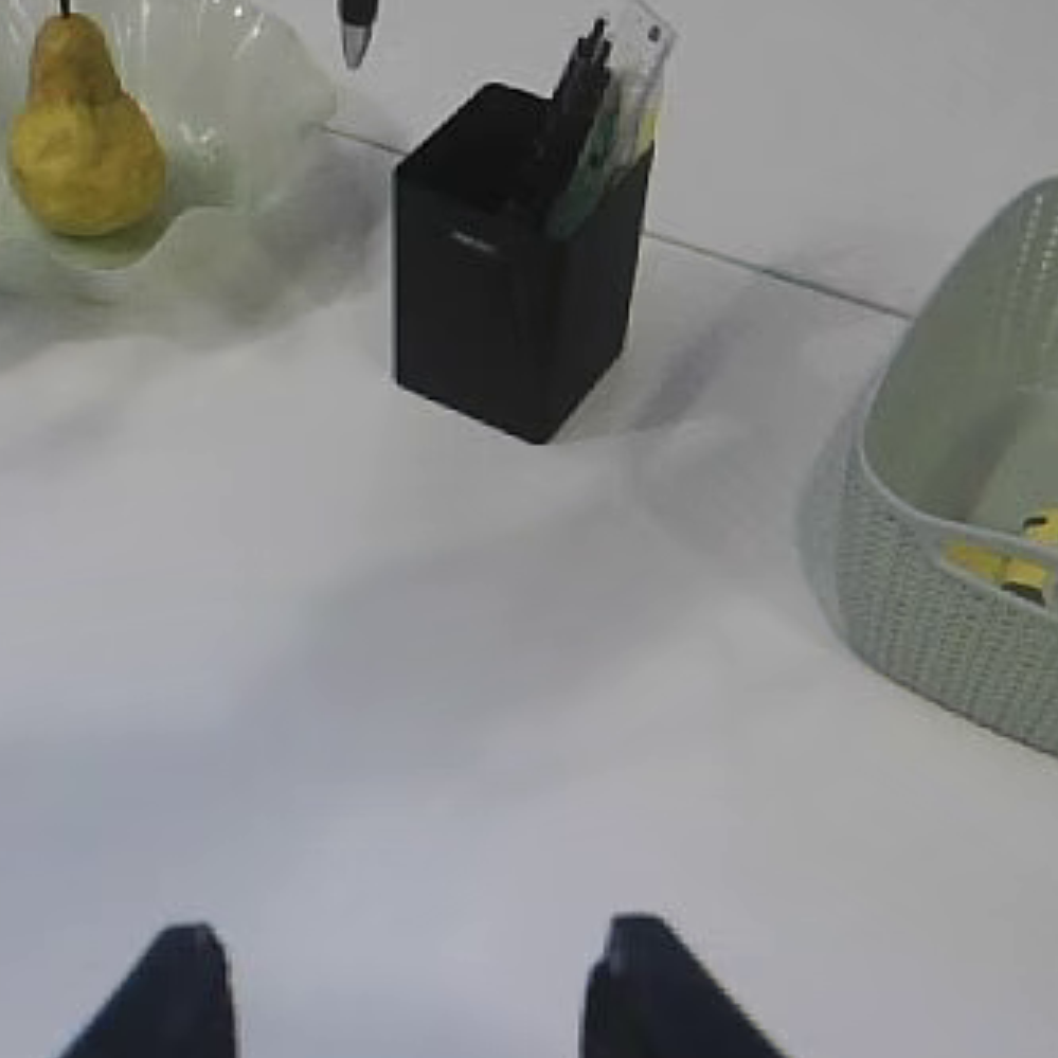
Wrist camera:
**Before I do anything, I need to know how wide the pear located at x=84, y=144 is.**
About 2.3 in.

